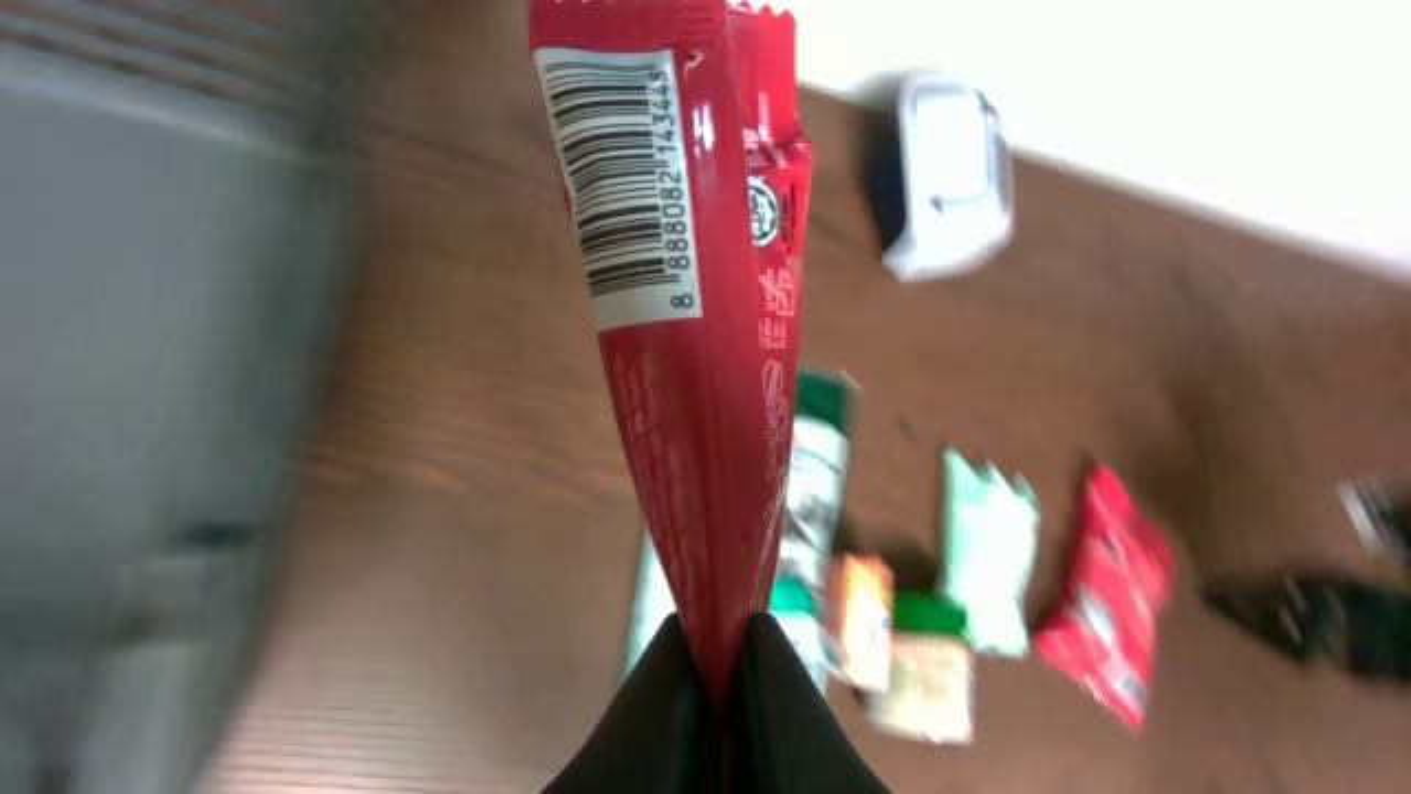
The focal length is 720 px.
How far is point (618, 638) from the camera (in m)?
0.445
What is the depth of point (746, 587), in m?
0.083
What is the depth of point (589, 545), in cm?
45.1
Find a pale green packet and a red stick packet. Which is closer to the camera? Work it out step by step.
Pale green packet: at (993, 506), depth: about 53.9 cm
Red stick packet: at (633, 62), depth: about 8.1 cm
Depths: 8.1 < 53.9
Closer to the camera: red stick packet
